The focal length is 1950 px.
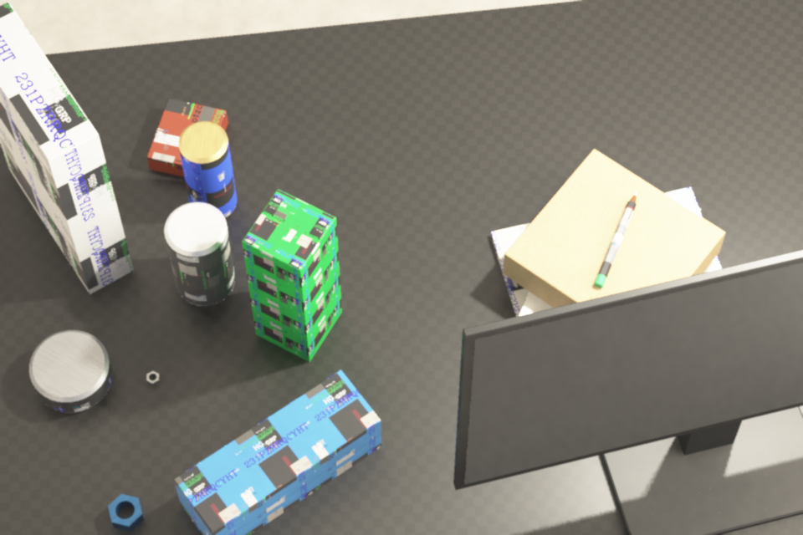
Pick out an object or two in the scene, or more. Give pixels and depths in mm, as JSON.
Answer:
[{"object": "can", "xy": [208, 166], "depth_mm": 2095}]

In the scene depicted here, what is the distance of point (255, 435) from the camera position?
2003 mm

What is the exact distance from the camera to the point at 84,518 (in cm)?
203.6

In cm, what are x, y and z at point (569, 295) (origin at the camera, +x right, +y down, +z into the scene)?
(17.8, 3.0, 207.1)

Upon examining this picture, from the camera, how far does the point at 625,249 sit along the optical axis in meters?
2.10

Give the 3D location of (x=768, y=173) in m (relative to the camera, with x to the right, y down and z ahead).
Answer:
(0.419, -0.107, 2.232)

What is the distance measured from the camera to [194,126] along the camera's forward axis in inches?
82.85

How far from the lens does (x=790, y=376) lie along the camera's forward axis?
191.0cm

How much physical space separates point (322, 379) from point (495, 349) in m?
0.47

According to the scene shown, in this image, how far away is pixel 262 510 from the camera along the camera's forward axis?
199.4cm

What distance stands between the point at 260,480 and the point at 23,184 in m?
0.47

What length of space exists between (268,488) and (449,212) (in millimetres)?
413

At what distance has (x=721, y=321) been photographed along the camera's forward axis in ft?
5.74

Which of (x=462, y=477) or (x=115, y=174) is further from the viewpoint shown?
(x=115, y=174)

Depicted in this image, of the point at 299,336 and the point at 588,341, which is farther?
the point at 299,336

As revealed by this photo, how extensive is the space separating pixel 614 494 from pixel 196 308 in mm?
499

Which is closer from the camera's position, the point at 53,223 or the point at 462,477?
the point at 462,477

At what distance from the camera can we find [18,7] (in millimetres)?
3430
